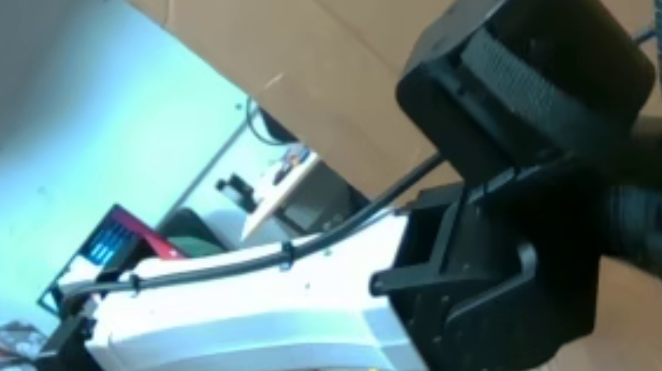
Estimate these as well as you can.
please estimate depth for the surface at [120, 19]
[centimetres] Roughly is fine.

405 centimetres

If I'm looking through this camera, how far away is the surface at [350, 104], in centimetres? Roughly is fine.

100 centimetres

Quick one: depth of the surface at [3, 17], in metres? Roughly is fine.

4.08 metres

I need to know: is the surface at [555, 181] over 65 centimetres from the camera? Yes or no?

No

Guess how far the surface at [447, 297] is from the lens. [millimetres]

297 millimetres

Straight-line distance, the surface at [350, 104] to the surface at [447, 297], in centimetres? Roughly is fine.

72 centimetres

